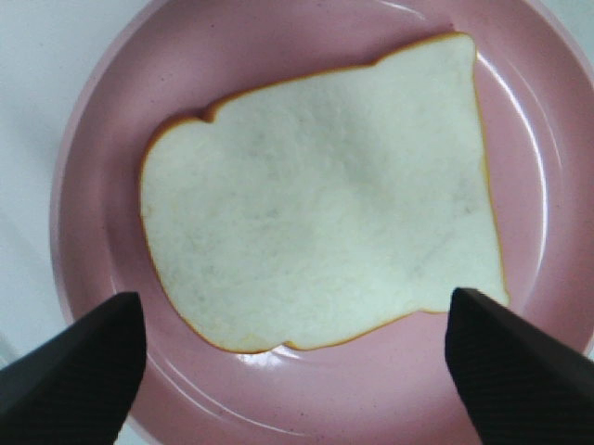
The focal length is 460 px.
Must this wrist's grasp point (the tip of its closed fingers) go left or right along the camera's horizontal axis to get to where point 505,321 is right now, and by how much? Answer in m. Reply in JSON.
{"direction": "right", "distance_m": 0.044}

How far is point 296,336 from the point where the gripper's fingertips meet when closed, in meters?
0.056

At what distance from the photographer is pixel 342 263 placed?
170 millimetres

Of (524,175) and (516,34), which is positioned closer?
(516,34)

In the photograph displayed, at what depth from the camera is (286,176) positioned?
16.2 centimetres

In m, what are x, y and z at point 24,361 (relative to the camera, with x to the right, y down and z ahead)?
(-0.049, 0.029, 0.084)

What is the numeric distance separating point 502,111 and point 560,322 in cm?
9.0

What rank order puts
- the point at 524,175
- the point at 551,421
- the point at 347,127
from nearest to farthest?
the point at 551,421 → the point at 347,127 → the point at 524,175

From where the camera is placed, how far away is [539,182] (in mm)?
191

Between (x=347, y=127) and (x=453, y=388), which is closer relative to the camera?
(x=347, y=127)

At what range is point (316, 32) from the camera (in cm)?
17.4

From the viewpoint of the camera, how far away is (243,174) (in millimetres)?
161

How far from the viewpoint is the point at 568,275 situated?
19.2cm

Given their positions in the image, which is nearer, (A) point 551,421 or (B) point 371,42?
(A) point 551,421

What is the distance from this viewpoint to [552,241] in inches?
7.64

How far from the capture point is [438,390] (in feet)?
0.666

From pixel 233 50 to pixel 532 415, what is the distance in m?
0.145

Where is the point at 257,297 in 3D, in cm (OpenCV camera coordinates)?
(-1.4, 3.5, 16.9)

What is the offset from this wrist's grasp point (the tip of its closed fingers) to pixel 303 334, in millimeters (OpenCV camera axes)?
(3, 18, 53)

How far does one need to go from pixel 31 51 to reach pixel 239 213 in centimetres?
9.9

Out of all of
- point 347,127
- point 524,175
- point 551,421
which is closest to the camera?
point 551,421

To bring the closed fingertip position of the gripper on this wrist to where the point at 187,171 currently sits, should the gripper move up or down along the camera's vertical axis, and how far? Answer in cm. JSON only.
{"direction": "up", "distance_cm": 4.2}

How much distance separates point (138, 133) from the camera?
6.69 inches

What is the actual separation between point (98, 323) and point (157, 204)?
0.070m

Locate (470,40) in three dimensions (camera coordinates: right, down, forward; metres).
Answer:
(0.063, -0.058, 0.166)

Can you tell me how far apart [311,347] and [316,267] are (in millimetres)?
32

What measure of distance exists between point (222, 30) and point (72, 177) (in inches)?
2.88
